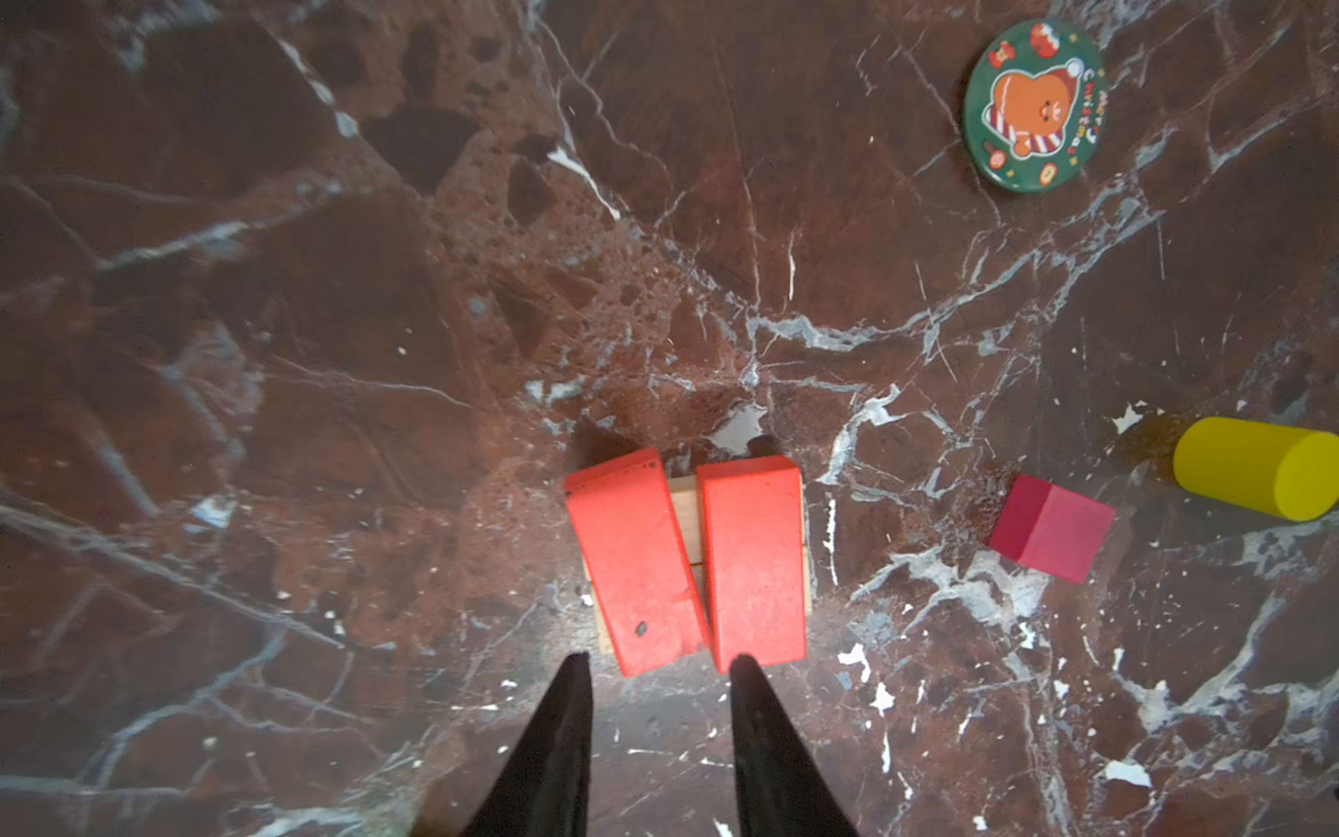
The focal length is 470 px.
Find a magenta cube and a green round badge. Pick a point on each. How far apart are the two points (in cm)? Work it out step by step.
Magenta cube: pixel (1053, 524), depth: about 17.1 cm
Green round badge: pixel (1034, 109), depth: about 15.2 cm
Difference in the image plane: about 13.2 cm
Depth difference = 17.1 - 15.2 = 1.9 cm
Straight-line distance = sqrt(difference in the image plane^2 + depth difference^2) = sqrt(13.2^2 + 1.9^2) = 13.3 cm
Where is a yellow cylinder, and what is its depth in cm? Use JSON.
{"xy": [1215, 466], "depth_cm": 17.7}
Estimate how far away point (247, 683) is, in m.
0.161
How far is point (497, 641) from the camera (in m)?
0.169
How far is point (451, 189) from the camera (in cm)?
14.4
